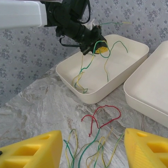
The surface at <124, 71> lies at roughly 49.1 centimetres from the camera.
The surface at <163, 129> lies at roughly 39.0 centimetres from the camera.
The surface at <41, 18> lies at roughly 32.8 centimetres from the camera.
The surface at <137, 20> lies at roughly 61.5 centimetres from the camera.
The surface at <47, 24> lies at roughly 34.9 centimetres from the camera.
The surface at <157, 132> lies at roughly 38.8 centimetres from the camera.
